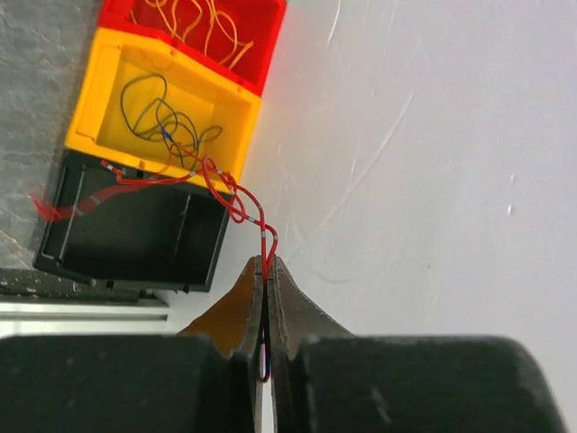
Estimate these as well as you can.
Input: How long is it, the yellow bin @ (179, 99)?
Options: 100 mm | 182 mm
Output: 182 mm
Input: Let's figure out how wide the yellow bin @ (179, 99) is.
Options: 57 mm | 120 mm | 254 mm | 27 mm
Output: 120 mm
